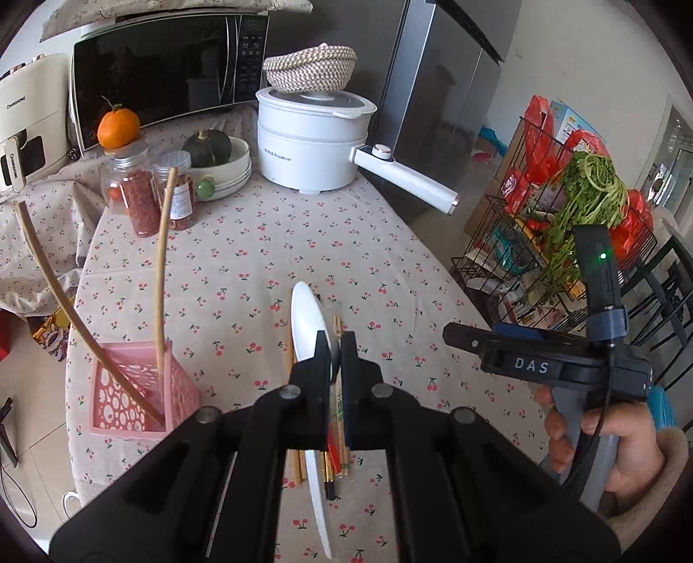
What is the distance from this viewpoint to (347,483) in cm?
19.3

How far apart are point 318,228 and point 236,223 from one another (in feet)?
0.450

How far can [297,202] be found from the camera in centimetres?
47.8

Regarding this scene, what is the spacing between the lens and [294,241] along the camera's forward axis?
40.8cm

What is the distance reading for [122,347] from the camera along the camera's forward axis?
0.151 metres

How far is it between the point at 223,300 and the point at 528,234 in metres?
0.498

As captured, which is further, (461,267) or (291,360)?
(461,267)

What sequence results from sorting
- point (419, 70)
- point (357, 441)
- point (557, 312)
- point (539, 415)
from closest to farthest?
point (357, 441) → point (539, 415) → point (557, 312) → point (419, 70)

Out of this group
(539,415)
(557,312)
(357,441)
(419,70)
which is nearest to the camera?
(357,441)

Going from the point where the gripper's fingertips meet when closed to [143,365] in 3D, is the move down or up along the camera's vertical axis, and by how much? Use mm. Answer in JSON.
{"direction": "down", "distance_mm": 43}

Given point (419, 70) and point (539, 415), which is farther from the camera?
point (419, 70)

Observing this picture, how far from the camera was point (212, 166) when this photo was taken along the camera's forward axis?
40.0 cm

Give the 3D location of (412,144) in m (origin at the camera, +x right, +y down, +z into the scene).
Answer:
(0.207, -0.341, 0.631)

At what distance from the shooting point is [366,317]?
1.102ft

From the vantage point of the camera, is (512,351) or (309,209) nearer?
(512,351)

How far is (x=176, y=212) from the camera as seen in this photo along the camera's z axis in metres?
0.350

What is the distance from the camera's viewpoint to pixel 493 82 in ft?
2.558

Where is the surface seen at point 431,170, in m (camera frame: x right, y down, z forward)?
(0.342, -0.359, 0.850)

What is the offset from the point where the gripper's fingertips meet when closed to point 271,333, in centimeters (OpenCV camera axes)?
(-7.3, 3.6, 16.6)

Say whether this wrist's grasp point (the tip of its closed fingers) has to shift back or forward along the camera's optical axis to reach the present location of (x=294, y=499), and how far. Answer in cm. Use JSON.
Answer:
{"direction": "forward", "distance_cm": 4.5}

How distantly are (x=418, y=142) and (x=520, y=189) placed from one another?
1.145ft

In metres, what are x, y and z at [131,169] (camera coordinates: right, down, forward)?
(-0.281, -0.142, 0.267)

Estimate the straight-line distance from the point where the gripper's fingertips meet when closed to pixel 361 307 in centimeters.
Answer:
21.8

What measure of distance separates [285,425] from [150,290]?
327 mm

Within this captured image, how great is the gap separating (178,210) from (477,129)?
1220 millimetres

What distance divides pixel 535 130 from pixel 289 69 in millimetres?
445

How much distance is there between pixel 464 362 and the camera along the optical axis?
30.3cm
